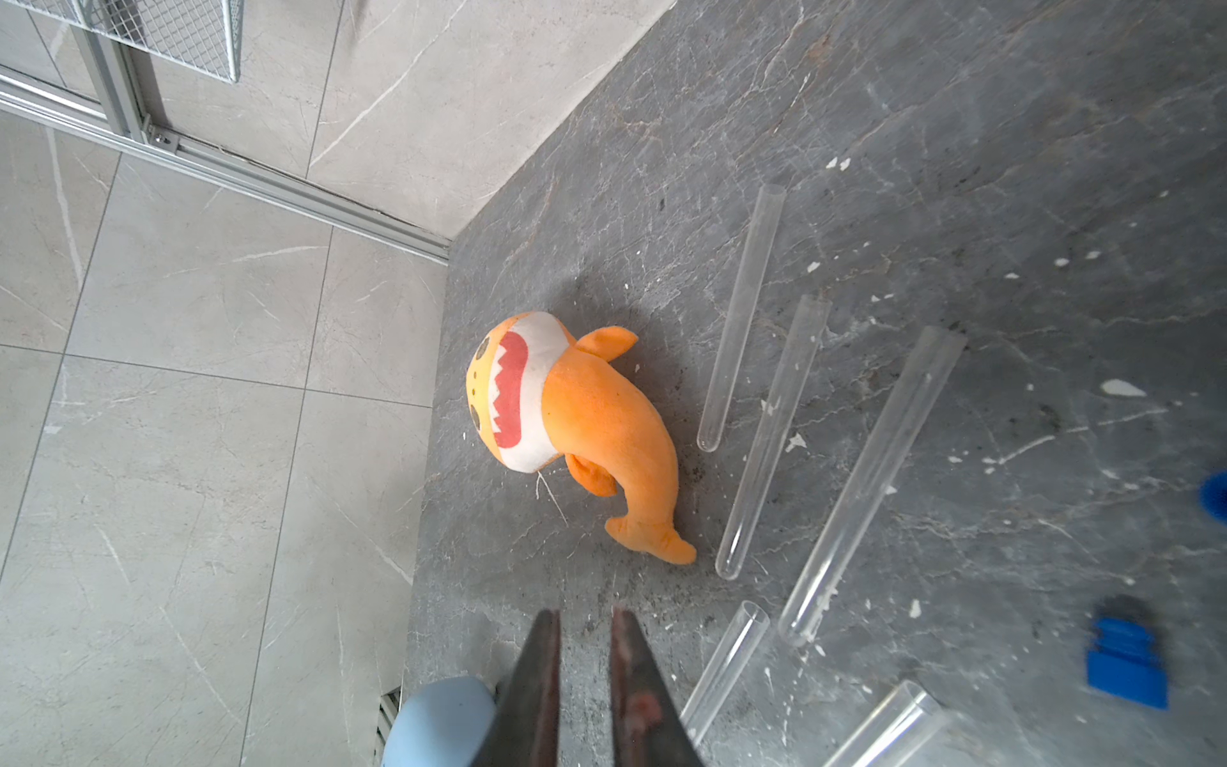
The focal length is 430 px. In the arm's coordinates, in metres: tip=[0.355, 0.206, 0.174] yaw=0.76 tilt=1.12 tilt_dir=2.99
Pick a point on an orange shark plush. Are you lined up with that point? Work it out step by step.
Orange shark plush: at (551, 403)
Spot straight below the gripper: (877, 586)
Error right in the picture ≈ -0.153 m
Error up in the picture ≈ 0.099 m
Picture right, in the arm's axes = (cos(yaw), sin(yaw)) = (cos(0.76), sin(0.76)) = (0.725, 0.689)
Picture up, in the arm's axes = (-sin(yaw), cos(yaw)) = (-0.689, 0.725)
Move = error right × picture right + error up × picture up = -0.153 × (0.725, 0.689) + 0.099 × (-0.689, 0.725) = (-0.179, -0.034) m
Target = tip + move = (0.355, 0.206) + (-0.179, -0.034) = (0.176, 0.172) m
Length of the move = √((-0.179)² + (-0.034)²) = 0.182 m
Lined up (within 0.02 m)? 0.182 ≥ 0.02, so no
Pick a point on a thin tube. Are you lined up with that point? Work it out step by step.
Thin tube: at (811, 310)
Spot straight below the gripper: (877, 586)
Error right in the picture ≈ -0.005 m
Error up in the picture ≈ 0.126 m
Picture right, in the arm's axes = (cos(yaw), sin(yaw)) = (cos(0.76), sin(0.76)) = (0.725, 0.689)
Picture up, in the arm's axes = (-sin(yaw), cos(yaw)) = (-0.689, 0.725)
Move = error right × picture right + error up × picture up = -0.005 × (0.725, 0.689) + 0.126 × (-0.689, 0.725) = (-0.090, 0.088) m
Target = tip + move = (0.355, 0.206) + (-0.090, 0.088) = (0.265, 0.294) m
Length of the move = √((-0.090)² + 0.088²) = 0.126 m
Lined up (within 0.02 m)? 0.126 ≥ 0.02, so no
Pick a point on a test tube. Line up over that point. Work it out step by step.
Test tube: at (939, 347)
Spot straight below the gripper: (877, 586)
Error right in the picture ≈ 0.043 m
Error up in the picture ≈ 0.090 m
Picture right, in the arm's axes = (cos(yaw), sin(yaw)) = (cos(0.76), sin(0.76)) = (0.725, 0.689)
Picture up, in the arm's axes = (-sin(yaw), cos(yaw)) = (-0.689, 0.725)
Move = error right × picture right + error up × picture up = 0.043 × (0.725, 0.689) + 0.090 × (-0.689, 0.725) = (-0.031, 0.095) m
Target = tip + move = (0.355, 0.206) + (-0.031, 0.095) = (0.324, 0.301) m
Length of the move = √((-0.031)² + 0.095²) = 0.100 m
Lined up before moving (within 0.02 m)? 0.100 ≥ 0.02, so no
